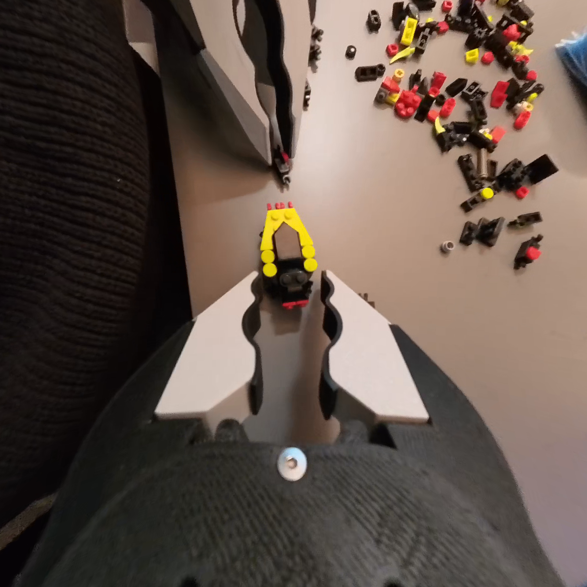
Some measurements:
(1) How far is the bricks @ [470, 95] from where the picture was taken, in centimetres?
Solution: 19.4
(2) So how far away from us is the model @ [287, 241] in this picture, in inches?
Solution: 5.6
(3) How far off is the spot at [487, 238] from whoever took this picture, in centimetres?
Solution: 17.6
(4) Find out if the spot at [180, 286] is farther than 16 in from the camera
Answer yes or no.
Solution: no
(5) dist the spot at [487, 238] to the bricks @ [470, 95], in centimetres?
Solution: 11.9
